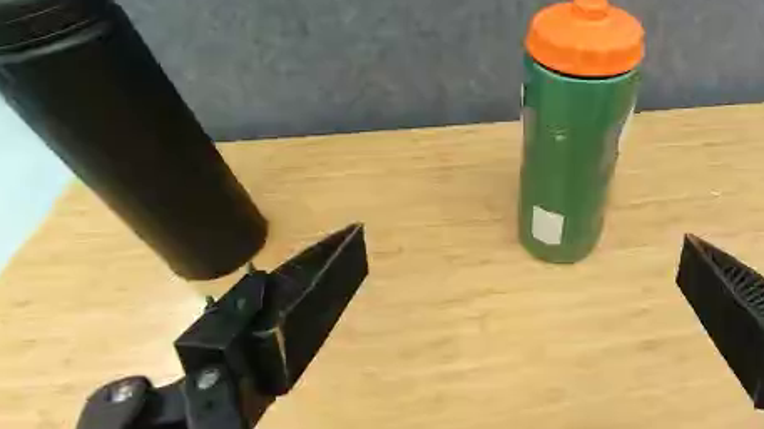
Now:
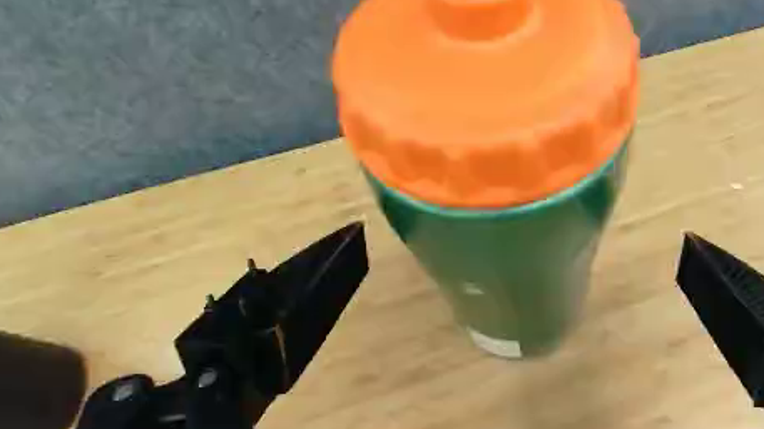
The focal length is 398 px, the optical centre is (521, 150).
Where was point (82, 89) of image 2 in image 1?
[307, 61]
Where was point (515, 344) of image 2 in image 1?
[560, 221]
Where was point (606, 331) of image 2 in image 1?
[614, 258]
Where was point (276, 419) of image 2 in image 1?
[392, 268]
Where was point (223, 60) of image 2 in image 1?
[392, 60]
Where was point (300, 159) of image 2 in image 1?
[416, 134]
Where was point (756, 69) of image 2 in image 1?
[745, 128]
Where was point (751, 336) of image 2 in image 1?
on the gripper
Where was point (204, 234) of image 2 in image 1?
[350, 166]
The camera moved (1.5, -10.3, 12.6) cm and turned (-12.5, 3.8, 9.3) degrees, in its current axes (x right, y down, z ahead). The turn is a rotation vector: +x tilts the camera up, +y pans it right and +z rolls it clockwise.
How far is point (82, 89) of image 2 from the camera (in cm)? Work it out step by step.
Match in image 1: (307, 61)
Lens distortion: too large to triangulate
Depth by eye ≈ 25.7 cm
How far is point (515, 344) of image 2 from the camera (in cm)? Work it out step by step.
Match in image 1: (560, 221)
Lens distortion: small
With the camera's turn undone = (560, 221) rotated by (12.5, -3.8, -9.3) degrees = (537, 129)
Shift in y = 129 - 344 = -215 px
Pixels from centre = 129 - 150 = -21 px
Depth = (focal length · move down - pixels from centre · move ahead) / shift = (398 · (-10.3) - (-21) · 12.6) / (-215) = (-4099.4 - (-264.6)) / (-215) = -3834.8 / (-215) = 17.8 cm
